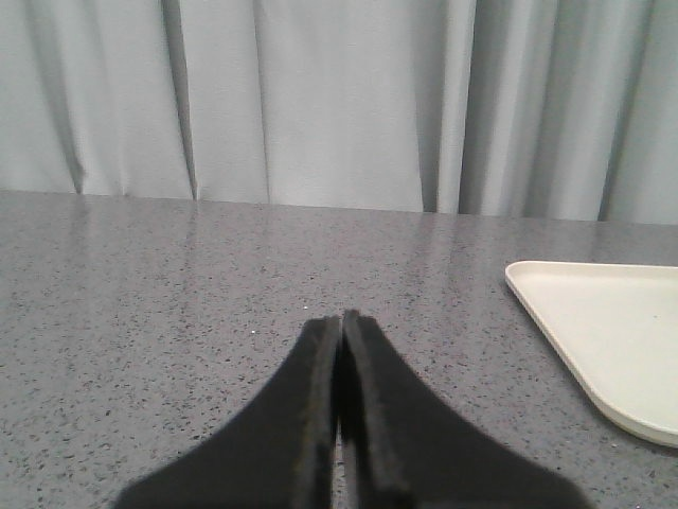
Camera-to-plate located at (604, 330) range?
roughly 355 millimetres
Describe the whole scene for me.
A dark, speckled grey surface stretches back to a pale curtain hanging in folds. A flat cream-coloured tray or board lies on the right, partly cut off by the edge of the photo. The dark, blurry gripper comes in from the bottom, and the rest of the surface looks empty.
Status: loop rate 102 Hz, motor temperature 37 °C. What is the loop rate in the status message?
102 Hz
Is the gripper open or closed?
The gripper looks closed, with its two dark fingers together.
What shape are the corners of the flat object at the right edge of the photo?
The corners that can be seen are rounded.
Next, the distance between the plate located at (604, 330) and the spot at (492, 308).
roughly 74 millimetres
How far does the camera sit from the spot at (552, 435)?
roughly 253 millimetres
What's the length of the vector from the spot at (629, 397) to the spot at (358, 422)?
roughly 259 millimetres
